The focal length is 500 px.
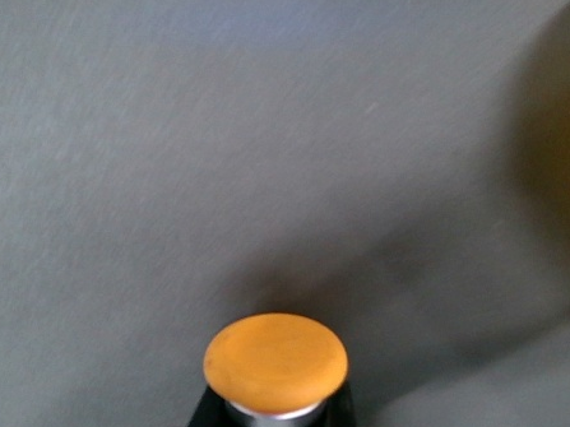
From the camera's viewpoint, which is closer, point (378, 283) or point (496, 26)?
point (496, 26)

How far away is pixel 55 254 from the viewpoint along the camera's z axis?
5.70 inches

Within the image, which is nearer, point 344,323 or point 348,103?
point 348,103

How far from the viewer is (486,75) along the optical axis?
0.12m

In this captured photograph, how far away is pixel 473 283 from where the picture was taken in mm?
145

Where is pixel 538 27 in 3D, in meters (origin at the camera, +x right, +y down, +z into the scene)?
(0.062, -0.046, 0.121)

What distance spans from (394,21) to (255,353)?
0.09 m

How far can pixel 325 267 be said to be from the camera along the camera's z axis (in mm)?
144

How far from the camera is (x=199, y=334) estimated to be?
152 mm

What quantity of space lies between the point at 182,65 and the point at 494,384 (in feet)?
0.45

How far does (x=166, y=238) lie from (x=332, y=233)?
48mm

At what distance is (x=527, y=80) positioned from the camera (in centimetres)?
12.5

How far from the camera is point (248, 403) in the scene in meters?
0.12

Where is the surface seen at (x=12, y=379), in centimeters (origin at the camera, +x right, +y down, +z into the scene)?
(-8.9, 5.4, 15.9)

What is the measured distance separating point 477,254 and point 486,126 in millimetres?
37

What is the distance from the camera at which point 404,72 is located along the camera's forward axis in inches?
4.97

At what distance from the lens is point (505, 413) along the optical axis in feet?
0.52

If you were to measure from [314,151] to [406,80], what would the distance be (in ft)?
0.10

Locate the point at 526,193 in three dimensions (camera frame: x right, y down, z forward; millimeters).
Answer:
(67, -6, 135)

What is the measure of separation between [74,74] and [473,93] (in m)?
0.10

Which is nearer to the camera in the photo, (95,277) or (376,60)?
(376,60)
